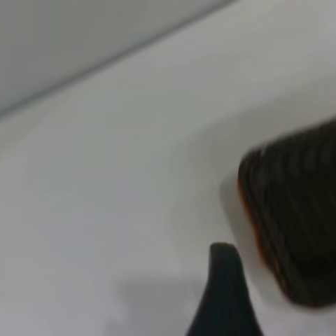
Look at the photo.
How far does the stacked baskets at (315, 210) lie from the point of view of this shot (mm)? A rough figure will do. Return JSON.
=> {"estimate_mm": 562}
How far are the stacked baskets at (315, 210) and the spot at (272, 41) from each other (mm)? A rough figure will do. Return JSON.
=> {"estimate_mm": 293}
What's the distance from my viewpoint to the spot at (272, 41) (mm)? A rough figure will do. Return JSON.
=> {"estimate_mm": 694}
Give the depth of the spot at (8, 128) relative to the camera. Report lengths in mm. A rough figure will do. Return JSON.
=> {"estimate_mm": 669}
